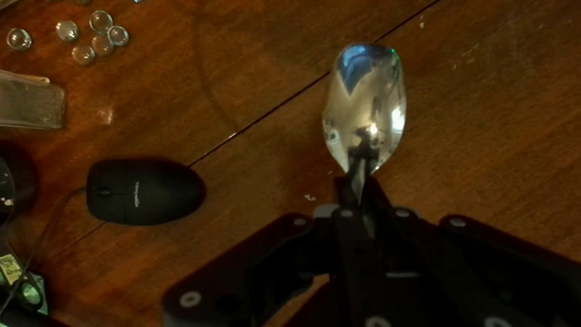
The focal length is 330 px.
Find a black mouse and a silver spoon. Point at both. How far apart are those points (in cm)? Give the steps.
Black mouse: at (145, 192), depth ≈ 29.2 cm
Silver spoon: at (365, 104), depth ≈ 15.5 cm
Gap in the image plane ≈ 17.0 cm
Depth gap = 29.2 - 15.5 = 13.7 cm
Distance = √(gap in the image plane² + depth gap²) = √(17.0² + 13.7²) = 21.8 cm
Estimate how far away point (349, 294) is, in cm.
7.7
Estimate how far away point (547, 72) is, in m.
0.32
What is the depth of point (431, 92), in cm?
31.9
